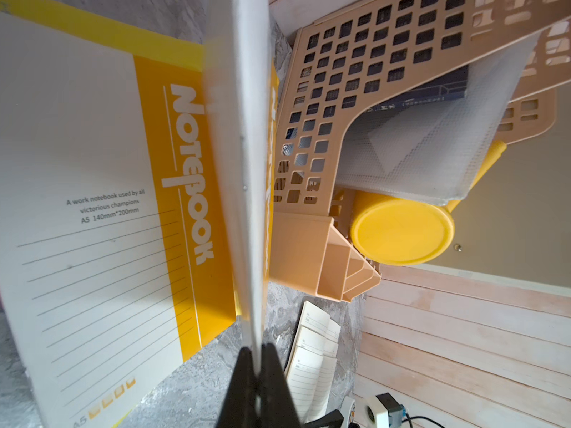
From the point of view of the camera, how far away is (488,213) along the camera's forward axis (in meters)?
0.33

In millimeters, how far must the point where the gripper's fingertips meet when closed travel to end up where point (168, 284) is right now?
98

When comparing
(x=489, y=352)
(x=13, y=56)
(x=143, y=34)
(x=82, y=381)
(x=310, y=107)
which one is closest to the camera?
(x=13, y=56)

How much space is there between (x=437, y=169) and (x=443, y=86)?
71mm

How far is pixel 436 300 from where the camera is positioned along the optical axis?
819mm

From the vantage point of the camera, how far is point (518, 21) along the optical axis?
21.5 centimetres

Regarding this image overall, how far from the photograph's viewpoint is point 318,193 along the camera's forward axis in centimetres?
24.7

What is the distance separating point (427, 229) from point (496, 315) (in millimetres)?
723

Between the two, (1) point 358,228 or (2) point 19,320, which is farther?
(1) point 358,228

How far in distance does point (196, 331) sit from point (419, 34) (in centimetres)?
32.6

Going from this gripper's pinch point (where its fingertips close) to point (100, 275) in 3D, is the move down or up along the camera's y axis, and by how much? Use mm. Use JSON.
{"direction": "up", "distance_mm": 20}

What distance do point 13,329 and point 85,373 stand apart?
4.4 centimetres

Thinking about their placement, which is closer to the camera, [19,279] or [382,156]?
[19,279]

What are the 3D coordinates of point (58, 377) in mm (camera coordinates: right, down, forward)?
(-114, 77, 106)

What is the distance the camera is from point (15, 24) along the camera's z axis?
0.09m

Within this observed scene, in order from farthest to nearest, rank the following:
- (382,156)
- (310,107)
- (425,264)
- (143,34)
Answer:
1. (425,264)
2. (310,107)
3. (382,156)
4. (143,34)

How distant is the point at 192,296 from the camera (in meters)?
0.18

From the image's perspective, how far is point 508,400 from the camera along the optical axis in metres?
0.71

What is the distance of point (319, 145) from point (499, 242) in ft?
0.80

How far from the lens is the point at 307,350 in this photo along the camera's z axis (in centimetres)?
40.3

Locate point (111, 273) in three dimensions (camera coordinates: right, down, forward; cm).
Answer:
(-10.1, 3.2, 12.7)

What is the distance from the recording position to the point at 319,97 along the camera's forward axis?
0.939ft

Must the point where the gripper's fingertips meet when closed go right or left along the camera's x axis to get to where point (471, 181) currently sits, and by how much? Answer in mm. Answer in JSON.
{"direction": "right", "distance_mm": 151}

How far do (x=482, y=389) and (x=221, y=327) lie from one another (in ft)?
2.87

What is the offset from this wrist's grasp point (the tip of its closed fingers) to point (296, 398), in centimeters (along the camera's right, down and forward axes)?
(2.8, 23.9, 31.0)

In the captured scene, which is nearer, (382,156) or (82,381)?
(82,381)

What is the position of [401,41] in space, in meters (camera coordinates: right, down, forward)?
(0.114, -0.161, 0.260)
